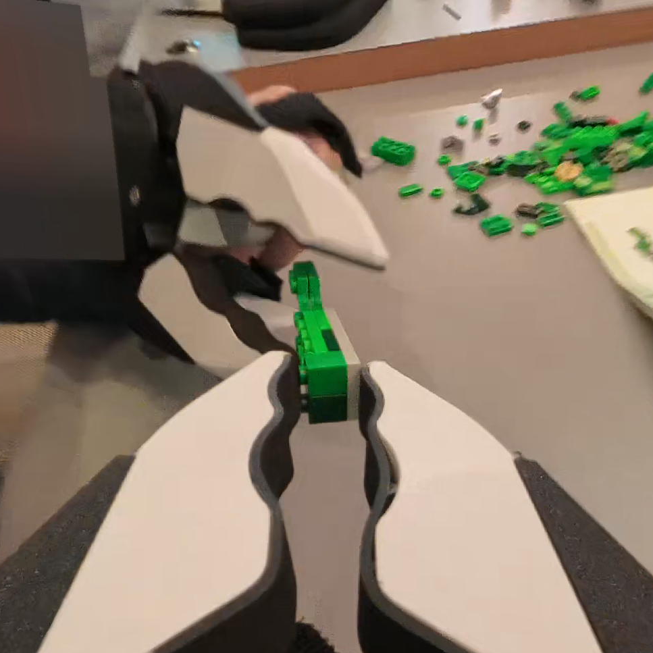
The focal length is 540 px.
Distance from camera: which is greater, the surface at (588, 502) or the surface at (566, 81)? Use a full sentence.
For the surface at (588, 502) versus the surface at (566, 81), the deeper object is the surface at (566, 81).
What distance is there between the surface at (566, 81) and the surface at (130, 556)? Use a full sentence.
Measured point to point, the surface at (566, 81) and the surface at (130, 556) are 55.5 centimeters apart.
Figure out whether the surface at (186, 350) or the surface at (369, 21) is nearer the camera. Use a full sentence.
Of the surface at (369, 21) and the surface at (186, 350), the lower depth value goes to the surface at (186, 350).
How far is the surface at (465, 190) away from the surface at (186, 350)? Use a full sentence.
distance from the surface at (465, 190) to the surface at (186, 350) is roughly 28.2 centimeters
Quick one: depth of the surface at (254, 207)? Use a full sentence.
The surface at (254, 207) lies at roughly 18.0 centimeters from the camera.
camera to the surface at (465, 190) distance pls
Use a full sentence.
Measured from the camera, the surface at (465, 190) is 41.6 centimeters away.
